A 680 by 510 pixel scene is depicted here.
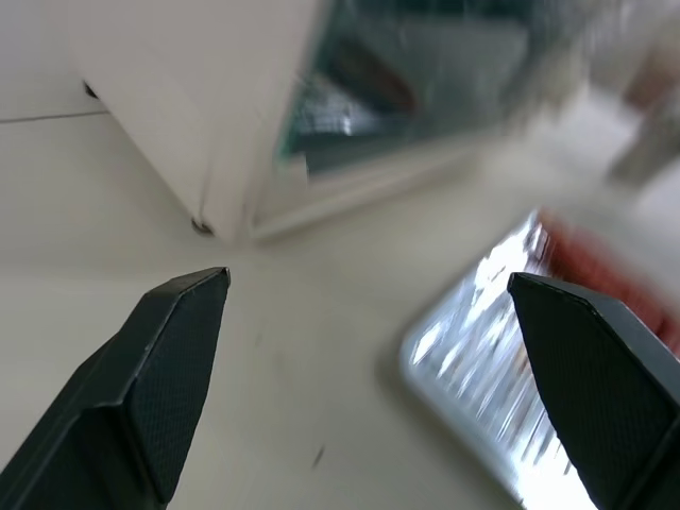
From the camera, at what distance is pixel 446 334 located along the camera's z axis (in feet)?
0.686

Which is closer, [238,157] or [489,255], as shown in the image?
[238,157]

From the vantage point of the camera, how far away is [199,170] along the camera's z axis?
182mm

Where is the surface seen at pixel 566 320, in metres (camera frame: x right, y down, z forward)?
(0.043, 0.012, 0.078)

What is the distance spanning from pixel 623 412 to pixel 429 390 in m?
0.126

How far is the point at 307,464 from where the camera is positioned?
0.476 feet

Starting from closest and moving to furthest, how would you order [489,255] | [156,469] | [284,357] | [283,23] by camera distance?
[156,469]
[283,23]
[284,357]
[489,255]

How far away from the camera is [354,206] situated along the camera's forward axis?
25.4 centimetres

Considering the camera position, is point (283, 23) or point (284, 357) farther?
point (284, 357)

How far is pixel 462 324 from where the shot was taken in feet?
0.709

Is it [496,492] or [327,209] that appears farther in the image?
[327,209]

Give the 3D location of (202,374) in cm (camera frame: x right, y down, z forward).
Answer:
(-2.7, 2.3, 8.0)

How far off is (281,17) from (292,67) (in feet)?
0.049

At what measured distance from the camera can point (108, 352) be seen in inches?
2.47

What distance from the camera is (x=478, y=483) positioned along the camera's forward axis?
16.1cm

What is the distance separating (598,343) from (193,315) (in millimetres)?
71

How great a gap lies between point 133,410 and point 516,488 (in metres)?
0.162

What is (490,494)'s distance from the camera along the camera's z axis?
16.0cm

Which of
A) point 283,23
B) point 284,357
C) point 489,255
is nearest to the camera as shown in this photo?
point 283,23

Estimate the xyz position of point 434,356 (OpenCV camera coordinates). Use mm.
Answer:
(44, 47, 197)

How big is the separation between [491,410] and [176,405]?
0.157m

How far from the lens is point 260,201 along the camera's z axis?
17.9 cm
